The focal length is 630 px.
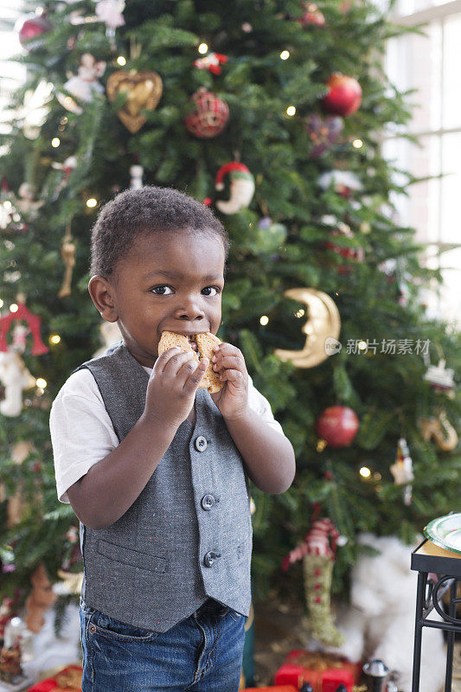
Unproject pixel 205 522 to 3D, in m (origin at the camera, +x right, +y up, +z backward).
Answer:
(-0.03, -0.22, -0.79)

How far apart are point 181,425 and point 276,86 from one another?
1213mm

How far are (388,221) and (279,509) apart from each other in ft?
2.83

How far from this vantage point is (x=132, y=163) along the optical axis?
1.62 metres

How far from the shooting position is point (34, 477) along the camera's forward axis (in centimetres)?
169

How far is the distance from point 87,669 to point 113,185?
1189 millimetres

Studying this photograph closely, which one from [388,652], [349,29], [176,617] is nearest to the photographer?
[176,617]

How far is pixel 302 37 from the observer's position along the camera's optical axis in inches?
65.9

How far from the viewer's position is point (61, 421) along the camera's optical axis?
31.1 inches

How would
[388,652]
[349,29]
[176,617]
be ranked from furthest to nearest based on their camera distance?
[349,29] → [388,652] → [176,617]

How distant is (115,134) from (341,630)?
4.58 ft

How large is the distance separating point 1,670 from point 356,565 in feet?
3.10

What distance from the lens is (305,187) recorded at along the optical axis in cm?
170

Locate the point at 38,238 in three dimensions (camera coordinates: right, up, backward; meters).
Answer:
(-0.52, 0.29, -1.70)

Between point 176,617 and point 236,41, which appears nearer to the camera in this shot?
point 176,617

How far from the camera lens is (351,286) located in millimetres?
1712

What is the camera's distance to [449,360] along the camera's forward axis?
5.59ft

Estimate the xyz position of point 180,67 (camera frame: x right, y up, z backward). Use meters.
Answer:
(-0.12, 0.67, -1.52)

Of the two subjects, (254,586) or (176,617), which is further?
(254,586)

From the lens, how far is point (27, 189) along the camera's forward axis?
172 cm

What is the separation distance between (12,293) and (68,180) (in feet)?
1.11

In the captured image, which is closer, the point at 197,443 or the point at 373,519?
the point at 197,443

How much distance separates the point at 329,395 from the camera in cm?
179
